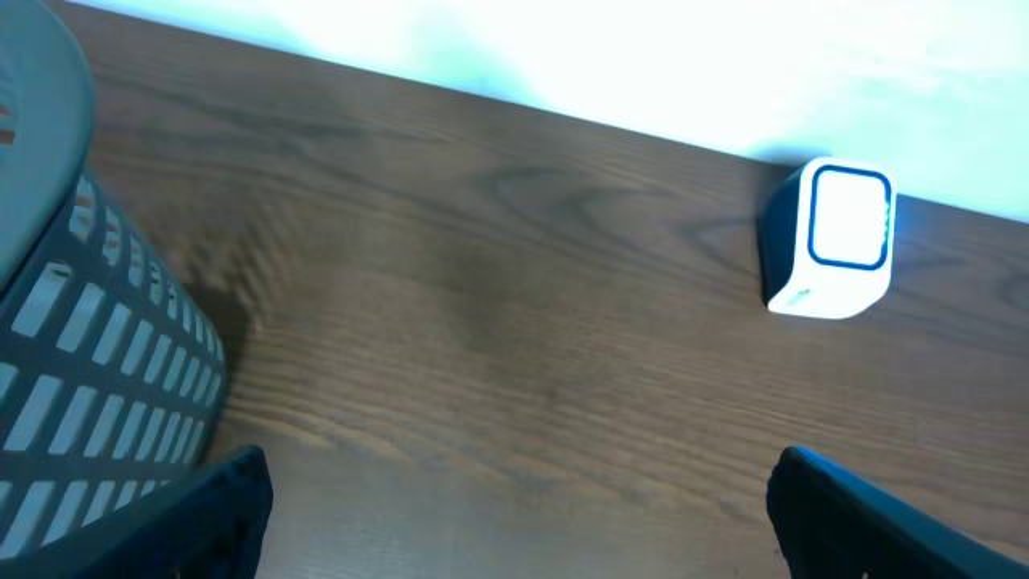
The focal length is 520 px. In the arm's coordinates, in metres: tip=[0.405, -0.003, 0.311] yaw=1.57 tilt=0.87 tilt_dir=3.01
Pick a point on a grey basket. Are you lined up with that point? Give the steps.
Grey basket: pixel (113, 354)
Spot straight below the gripper: (449, 502)
Gap right in the picture ≈ -0.156 m
Gap up in the picture ≈ 0.055 m
Picture right, in the arm's axes = (cos(yaw), sin(yaw)) = (cos(1.57), sin(1.57)) = (0.001, 1.000)
Picture up, in the arm's axes = (-sin(yaw), cos(yaw)) = (-1.000, 0.001)
Move = gap right × picture right + gap up × picture up = -0.156 × (0.001, 1.000) + 0.055 × (-1.000, 0.001) = (-0.055, -0.156) m
Target = tip + move = (0.405, -0.003) + (-0.055, -0.156) = (0.350, -0.159) m
Length of the move = √((-0.055)² + (-0.156)²) = 0.165 m
Lined up (within 0.02 m)? 0.165 ≥ 0.02, so no
